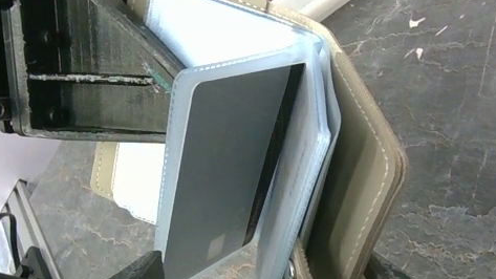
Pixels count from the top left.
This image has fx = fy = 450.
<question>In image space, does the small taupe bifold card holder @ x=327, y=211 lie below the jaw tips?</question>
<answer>No.</answer>
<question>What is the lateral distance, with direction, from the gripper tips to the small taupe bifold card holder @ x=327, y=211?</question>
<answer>1.9 cm right.</answer>
